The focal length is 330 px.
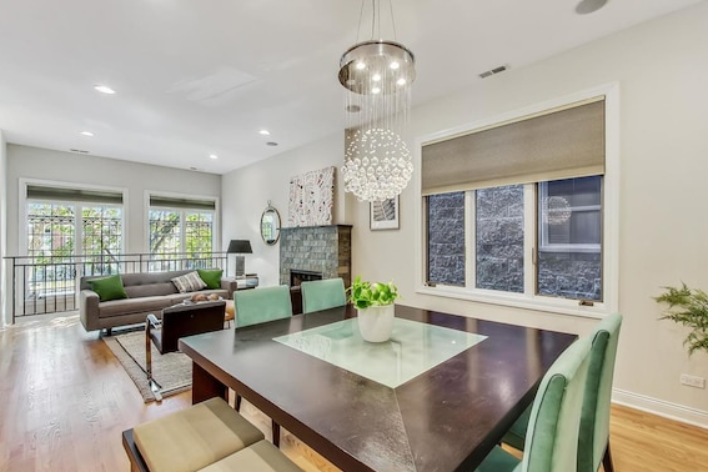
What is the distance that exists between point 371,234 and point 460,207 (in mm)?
1282

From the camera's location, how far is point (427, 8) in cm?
227

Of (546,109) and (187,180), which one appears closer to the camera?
(546,109)

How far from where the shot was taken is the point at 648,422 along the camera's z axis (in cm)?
226

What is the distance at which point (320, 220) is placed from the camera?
5043 mm

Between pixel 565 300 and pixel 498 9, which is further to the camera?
pixel 565 300

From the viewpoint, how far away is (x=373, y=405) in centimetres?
113

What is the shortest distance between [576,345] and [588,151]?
229 cm

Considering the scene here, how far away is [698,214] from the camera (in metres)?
2.19

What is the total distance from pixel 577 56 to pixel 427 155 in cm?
158

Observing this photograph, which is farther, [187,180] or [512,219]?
[187,180]

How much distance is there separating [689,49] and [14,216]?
28.4ft

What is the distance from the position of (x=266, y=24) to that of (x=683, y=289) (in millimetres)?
3525

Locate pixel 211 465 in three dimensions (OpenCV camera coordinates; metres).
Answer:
(-0.51, 0.83, 1.19)

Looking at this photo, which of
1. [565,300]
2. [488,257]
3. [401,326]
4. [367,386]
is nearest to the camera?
[367,386]

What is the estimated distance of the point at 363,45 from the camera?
1767mm

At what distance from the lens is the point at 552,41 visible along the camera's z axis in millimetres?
2624

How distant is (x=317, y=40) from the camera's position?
104 inches

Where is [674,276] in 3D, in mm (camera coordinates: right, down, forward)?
(2285, 289, 2270)

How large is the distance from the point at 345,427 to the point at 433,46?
9.35 ft

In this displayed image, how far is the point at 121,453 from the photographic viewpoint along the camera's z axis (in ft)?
6.79

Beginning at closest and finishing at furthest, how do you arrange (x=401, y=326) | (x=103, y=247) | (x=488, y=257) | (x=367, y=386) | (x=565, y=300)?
(x=367, y=386), (x=401, y=326), (x=565, y=300), (x=488, y=257), (x=103, y=247)

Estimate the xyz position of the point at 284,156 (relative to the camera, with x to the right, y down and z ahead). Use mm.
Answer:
(-1245, -1421, 5921)
